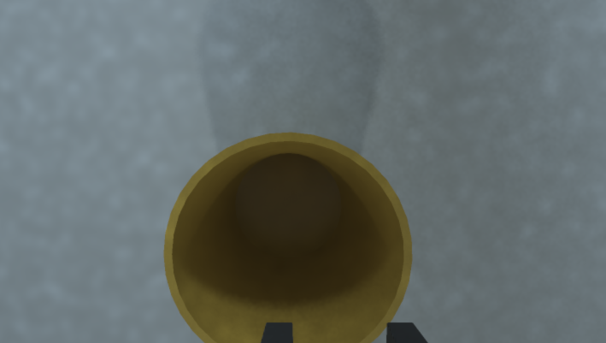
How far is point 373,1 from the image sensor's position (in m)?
0.299

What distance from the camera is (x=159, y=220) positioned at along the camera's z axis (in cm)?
31.0

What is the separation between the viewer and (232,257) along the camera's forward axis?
0.898 feet

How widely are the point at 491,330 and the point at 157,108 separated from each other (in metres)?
0.217

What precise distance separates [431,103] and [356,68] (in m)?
0.043

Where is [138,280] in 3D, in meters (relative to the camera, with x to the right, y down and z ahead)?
(-0.090, 0.059, 0.313)

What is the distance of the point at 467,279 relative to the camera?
0.318m

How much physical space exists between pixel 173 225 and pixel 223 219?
76mm

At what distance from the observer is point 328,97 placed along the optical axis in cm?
30.4

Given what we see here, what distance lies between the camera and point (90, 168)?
30.5 cm

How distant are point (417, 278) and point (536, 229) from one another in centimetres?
6.9

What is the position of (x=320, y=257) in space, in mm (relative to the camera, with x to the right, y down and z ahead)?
(9, 44, 298)

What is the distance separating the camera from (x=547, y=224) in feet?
1.033

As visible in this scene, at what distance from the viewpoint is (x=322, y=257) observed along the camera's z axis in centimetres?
29.6

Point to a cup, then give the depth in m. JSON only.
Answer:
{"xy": [288, 249], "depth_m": 0.309}
